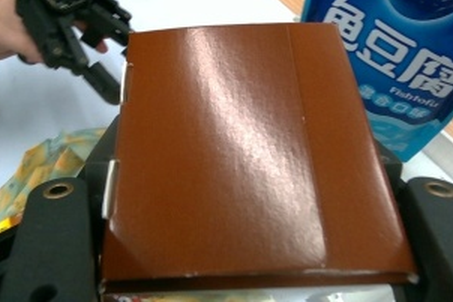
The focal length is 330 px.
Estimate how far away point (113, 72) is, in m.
0.466
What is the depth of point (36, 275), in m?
0.051
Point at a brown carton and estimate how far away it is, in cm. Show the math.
Location: (231, 151)
Edge pixels: (118, 161), (378, 151)
Apparent size = sqrt((378 - 118)**2 + (161 - 151)**2) = 260 px
Actual size ~ 6.0 cm
Distance from the camera = focal length * actual size / apparent size = 330 * 6.0 / 260 = 7.6 cm
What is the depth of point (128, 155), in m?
0.075
